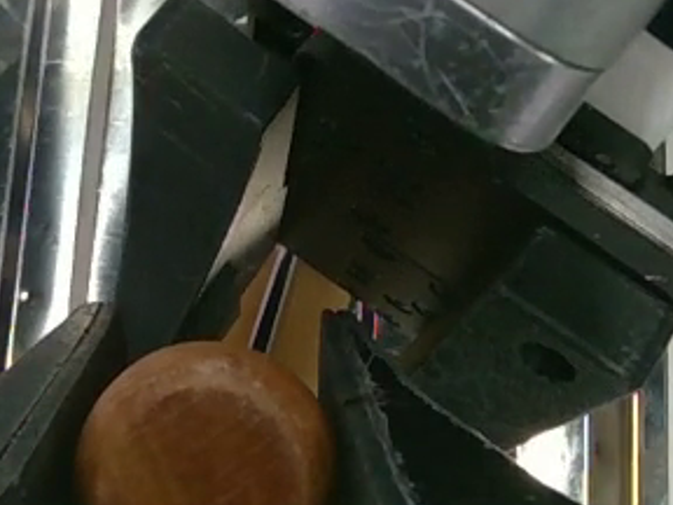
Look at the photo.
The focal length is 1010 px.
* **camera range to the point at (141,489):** 3.9 inches
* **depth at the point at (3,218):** 11.6 inches
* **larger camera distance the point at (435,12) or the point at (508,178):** The point at (508,178)
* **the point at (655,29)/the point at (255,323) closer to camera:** The point at (655,29)
